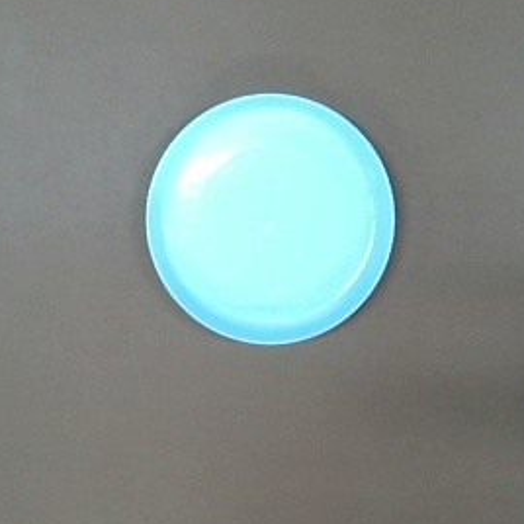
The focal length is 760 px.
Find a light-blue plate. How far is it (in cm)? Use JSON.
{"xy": [270, 202], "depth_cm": 57.3}
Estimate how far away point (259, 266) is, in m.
0.582
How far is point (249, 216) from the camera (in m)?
0.575
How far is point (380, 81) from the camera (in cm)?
56.2
